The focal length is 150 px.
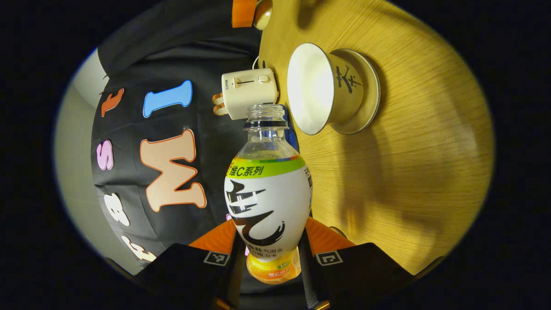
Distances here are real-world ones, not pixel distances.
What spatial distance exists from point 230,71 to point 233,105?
37.1 cm

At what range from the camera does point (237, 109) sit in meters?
0.481

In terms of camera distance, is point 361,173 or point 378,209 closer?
point 378,209

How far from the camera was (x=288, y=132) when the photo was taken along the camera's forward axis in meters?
0.367

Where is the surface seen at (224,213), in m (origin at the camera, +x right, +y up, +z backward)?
(-0.235, -0.307, -0.614)

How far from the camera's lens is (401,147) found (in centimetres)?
10.4

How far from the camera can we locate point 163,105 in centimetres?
54.0

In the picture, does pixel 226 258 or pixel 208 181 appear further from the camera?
pixel 208 181

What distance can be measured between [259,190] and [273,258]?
7.5 cm

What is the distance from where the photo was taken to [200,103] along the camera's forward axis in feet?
1.955

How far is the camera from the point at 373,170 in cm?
14.9

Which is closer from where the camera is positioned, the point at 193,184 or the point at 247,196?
the point at 247,196

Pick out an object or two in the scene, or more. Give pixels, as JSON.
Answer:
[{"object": "water bottle", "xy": [268, 202]}, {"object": "wooden table", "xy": [417, 160]}, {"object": "teacup", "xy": [322, 88]}]

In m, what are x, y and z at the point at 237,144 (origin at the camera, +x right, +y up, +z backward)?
(-0.171, 0.055, -0.645)

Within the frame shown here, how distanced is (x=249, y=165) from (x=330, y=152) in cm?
19.0

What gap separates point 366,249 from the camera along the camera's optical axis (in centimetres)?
6.1

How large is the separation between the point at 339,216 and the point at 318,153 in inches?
5.66

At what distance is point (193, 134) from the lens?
0.585 meters
